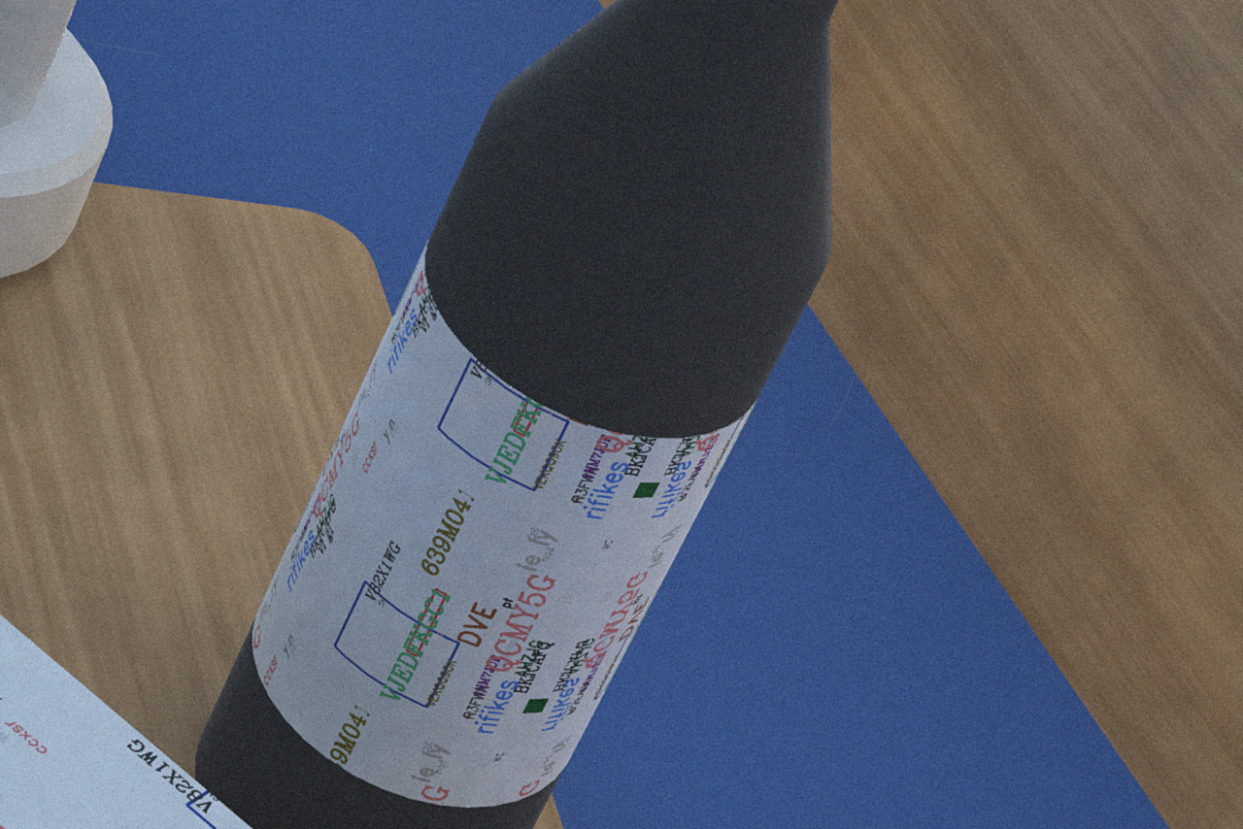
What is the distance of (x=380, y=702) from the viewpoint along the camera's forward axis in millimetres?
1082

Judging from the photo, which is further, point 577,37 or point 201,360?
point 201,360

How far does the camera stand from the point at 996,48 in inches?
56.92

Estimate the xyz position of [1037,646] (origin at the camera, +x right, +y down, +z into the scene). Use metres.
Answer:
(0.105, 0.059, 1.293)

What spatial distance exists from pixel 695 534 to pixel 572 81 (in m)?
0.278

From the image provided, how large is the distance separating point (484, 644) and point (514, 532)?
3.1 cm

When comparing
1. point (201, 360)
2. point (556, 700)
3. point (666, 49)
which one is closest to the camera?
point (666, 49)

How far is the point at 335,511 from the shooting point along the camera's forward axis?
42.42 inches

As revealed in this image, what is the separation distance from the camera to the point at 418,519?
1057mm

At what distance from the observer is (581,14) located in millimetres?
1433

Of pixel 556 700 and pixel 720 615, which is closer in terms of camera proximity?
pixel 556 700

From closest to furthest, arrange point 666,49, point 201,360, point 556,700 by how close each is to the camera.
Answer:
point 666,49
point 556,700
point 201,360

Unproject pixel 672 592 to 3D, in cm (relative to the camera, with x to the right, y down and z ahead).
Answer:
(1.3, 4.4, 125.3)

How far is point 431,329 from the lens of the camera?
1.043m

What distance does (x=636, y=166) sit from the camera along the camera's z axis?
1.005 meters

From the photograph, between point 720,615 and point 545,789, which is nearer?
point 545,789

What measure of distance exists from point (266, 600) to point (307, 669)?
27mm

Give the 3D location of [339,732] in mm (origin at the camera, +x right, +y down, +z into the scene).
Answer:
(-60, 68, 1090)

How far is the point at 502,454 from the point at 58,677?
4.10 inches

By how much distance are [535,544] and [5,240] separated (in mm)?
229

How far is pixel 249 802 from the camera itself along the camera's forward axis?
1.114 m

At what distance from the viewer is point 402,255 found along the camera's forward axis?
4.316 feet

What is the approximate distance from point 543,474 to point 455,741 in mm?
76
